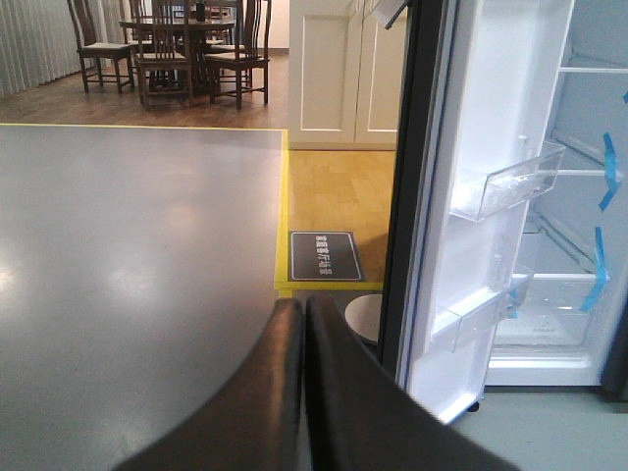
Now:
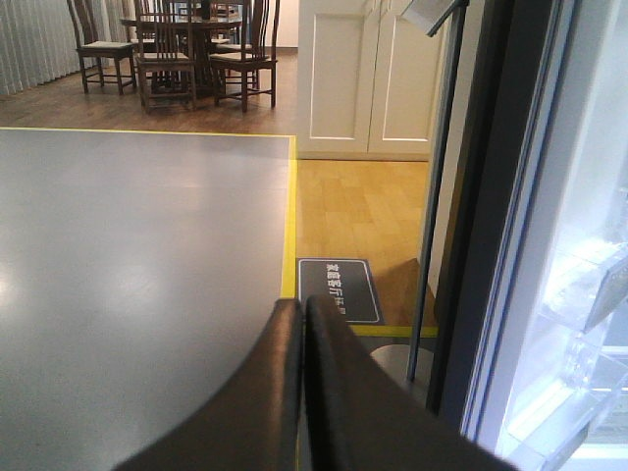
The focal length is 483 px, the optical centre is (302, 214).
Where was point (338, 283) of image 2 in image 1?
[325, 250]
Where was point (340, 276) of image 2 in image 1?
[327, 245]
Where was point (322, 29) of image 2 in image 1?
[310, 30]
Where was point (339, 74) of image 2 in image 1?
[326, 70]
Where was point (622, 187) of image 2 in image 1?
[522, 136]
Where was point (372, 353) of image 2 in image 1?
[353, 302]
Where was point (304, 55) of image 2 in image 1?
[294, 54]
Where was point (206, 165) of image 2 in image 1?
[205, 155]
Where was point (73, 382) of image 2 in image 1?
[100, 326]
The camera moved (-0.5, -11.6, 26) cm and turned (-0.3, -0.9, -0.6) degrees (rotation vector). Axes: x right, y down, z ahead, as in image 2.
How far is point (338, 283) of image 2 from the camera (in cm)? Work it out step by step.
Same point in image 1: (325, 250)
Lens distortion: small
With the camera's turn undone = (325, 250) rotated by (0.3, 0.9, 0.6) degrees = (332, 248)
Parallax in y = 248 - 283 = -35 px
Pixels from centre = 248 - 214 = 34 px
Depth = (focal length * move down - pixels from centre * move ahead) / parallax = (483 * (-11.6) - 34 * 26) / (-35) = (-5602.8 - 884) / (-35) = -6486.8 / (-35) = 185.3 cm
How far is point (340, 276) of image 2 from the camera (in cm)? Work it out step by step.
Same point in image 1: (327, 245)
Lens distortion: small
With the camera's turn undone = (327, 245) rotated by (0.3, 0.9, 0.6) degrees = (334, 243)
Parallax in y = 243 - 276 = -33 px
Pixels from centre = 243 - 214 = 29 px
Depth = (focal length * move down - pixels from centre * move ahead) / parallax = (483 * (-11.6) - 29 * 26) / (-33) = (-5602.8 - 754) / (-33) = -6356.8 / (-33) = 192.6 cm
